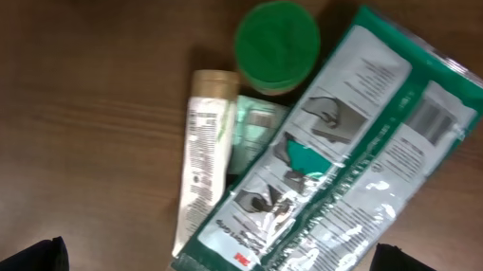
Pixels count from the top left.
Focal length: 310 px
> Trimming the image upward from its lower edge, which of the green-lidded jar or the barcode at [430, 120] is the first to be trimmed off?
the barcode
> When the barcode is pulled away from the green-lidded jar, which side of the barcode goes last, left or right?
left
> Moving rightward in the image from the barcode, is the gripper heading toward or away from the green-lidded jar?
away from
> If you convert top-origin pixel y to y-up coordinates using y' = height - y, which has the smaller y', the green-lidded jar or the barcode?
the barcode
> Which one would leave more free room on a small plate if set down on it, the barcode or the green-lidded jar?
the barcode
